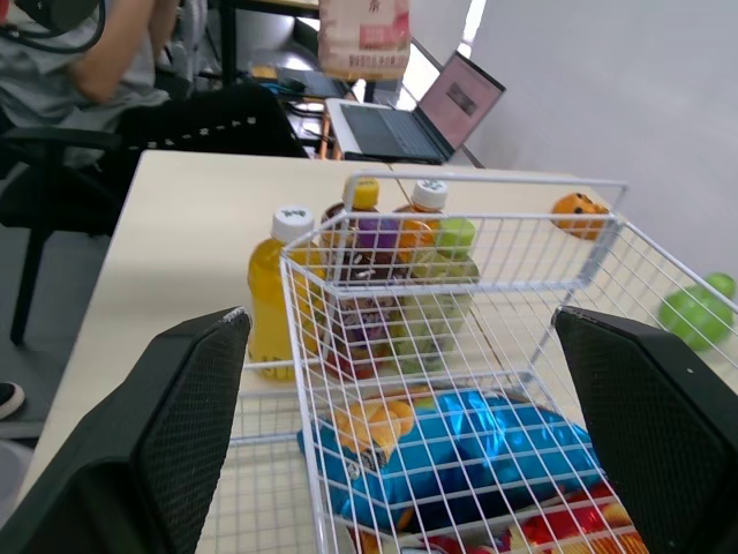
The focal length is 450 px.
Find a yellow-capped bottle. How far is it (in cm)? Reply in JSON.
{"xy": [293, 222], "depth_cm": 33.4}
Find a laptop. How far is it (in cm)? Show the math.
Position in the image: (427, 135)
Endpoints: (361, 148), (499, 84)
Size in pixels = √((499 - 361)² + (148 - 84)²) = 152 px
Physical size ≈ 36.2 cm
Distance from the camera = focal length × physical size / size in pixels = 450 × 36.2 / 152 = 107.2 cm
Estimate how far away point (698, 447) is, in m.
0.061
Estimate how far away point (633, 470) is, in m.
0.075
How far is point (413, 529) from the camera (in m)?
0.252
